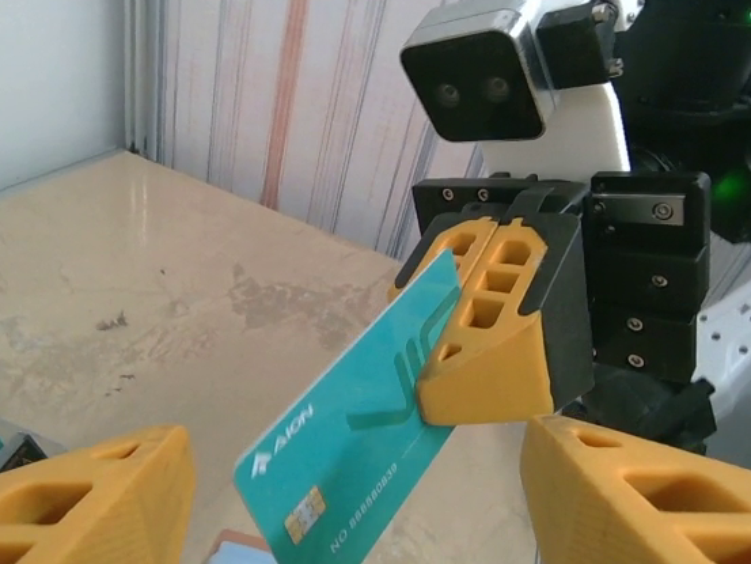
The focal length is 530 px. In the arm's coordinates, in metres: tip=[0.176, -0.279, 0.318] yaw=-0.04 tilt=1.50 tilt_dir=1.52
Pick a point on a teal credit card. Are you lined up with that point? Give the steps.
Teal credit card: at (323, 481)
Going straight down, the gripper lands at: (315, 562)
Gap right in the picture ≈ -0.001 m
Gap up in the picture ≈ 0.013 m
Picture right, in the arm's axes = (cos(yaw), sin(yaw)) = (cos(-0.04), sin(-0.04)) = (0.999, -0.040)
Picture up, in the arm's axes = (-sin(yaw), cos(yaw)) = (0.040, 0.999)
Move = gap right × picture right + gap up × picture up = -0.001 × (0.999, -0.040) + 0.013 × (0.040, 0.999) = (0.000, 0.013) m
Goal = tip + move = (0.176, -0.279) + (0.000, 0.013) = (0.176, -0.266) m
Distance to move = √(0.000² + 0.013²) = 0.013 m
Lined up (within 0.02 m)? 0.013 < 0.02, so yes
